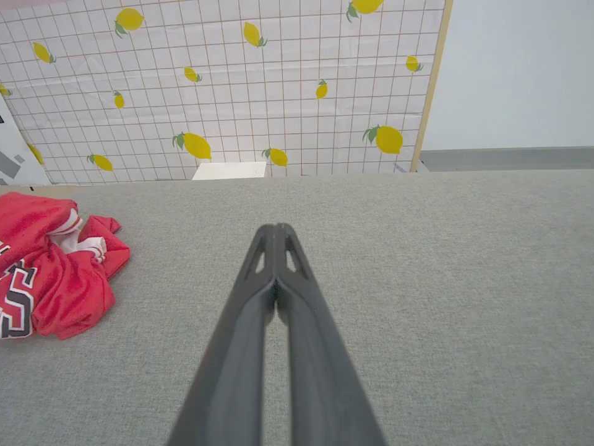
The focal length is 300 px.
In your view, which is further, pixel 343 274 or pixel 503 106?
pixel 503 106

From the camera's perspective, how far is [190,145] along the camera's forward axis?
947mm

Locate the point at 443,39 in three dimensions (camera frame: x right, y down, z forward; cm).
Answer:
(37.1, -46.6, 79.0)

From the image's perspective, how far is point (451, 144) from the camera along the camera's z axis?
1180 mm

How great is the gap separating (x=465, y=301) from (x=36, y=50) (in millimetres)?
1138

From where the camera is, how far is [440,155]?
1.208 metres

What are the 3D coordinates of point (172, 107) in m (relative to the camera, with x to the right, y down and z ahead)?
(-0.375, -0.348, 0.866)

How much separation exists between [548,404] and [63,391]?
0.337 m

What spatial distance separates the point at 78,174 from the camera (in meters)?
1.002

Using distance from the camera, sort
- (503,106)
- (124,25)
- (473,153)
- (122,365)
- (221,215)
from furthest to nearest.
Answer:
(473,153), (503,106), (124,25), (221,215), (122,365)

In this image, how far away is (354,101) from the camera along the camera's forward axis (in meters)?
0.880

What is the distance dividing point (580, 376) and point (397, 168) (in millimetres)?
851

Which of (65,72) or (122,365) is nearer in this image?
(122,365)

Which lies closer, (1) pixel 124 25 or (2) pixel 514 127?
(1) pixel 124 25

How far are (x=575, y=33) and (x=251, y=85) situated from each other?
3.320 feet

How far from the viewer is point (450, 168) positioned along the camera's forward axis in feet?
4.082

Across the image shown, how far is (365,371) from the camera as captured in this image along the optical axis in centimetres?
22.4

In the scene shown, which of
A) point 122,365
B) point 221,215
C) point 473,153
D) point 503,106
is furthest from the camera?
point 473,153

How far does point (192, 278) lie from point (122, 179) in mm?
921

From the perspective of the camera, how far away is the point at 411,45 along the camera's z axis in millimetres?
794

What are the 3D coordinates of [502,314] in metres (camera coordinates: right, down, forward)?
(0.164, 0.074, 0.261)

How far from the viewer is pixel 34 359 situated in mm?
225

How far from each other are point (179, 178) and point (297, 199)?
2.486ft
